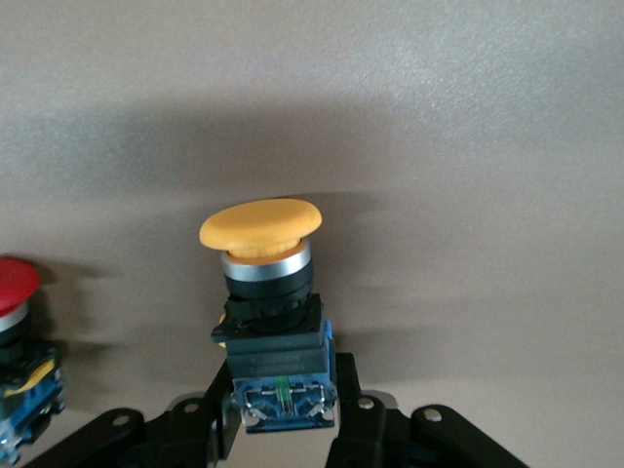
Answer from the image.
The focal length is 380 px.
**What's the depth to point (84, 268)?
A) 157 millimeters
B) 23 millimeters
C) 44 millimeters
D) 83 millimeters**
A) 157 millimeters

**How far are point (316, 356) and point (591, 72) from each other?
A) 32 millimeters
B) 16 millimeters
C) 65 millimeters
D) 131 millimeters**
D) 131 millimeters

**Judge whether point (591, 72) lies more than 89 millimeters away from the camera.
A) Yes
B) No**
A) Yes

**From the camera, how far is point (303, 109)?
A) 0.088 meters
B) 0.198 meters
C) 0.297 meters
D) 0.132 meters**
D) 0.132 meters

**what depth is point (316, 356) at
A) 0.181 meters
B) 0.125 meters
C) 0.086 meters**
B) 0.125 meters

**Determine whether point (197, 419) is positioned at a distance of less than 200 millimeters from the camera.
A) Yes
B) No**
A) Yes

